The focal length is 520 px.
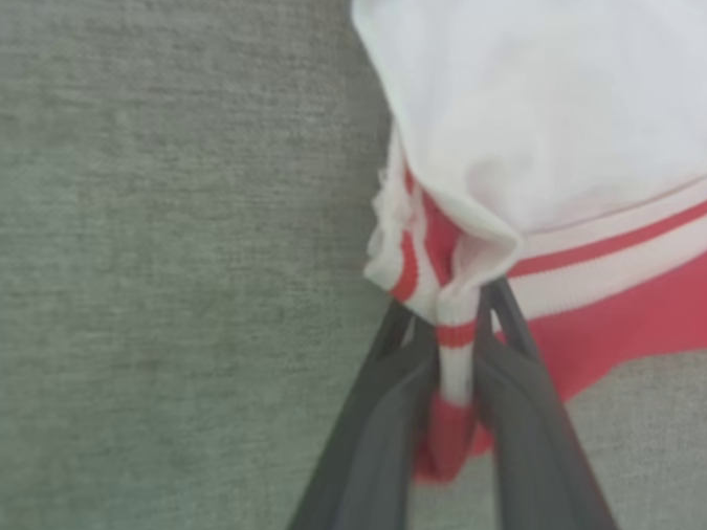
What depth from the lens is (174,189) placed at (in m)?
0.105

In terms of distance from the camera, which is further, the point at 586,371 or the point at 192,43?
the point at 586,371

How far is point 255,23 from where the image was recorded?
0.341 feet

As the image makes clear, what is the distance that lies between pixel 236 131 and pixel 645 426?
0.130 meters

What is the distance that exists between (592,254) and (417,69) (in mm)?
59

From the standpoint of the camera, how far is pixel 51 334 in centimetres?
10.6

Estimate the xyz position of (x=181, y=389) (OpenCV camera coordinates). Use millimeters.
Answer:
(-33, 24, 111)

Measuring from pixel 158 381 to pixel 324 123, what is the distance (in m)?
0.060

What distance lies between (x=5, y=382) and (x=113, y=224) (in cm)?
3.4

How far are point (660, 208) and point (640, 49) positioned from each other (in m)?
0.039

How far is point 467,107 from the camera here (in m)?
0.104

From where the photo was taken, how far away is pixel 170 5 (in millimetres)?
102

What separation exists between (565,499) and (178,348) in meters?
0.078

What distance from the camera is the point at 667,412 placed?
135mm

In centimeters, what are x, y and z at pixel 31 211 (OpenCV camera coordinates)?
(-5.5, -1.0, 10.3)

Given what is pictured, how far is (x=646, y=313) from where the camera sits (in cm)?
12.4

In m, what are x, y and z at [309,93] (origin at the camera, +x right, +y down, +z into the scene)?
(-0.009, -0.035, 0.107)

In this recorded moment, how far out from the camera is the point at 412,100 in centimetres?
10.3

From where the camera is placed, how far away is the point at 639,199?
0.115 meters
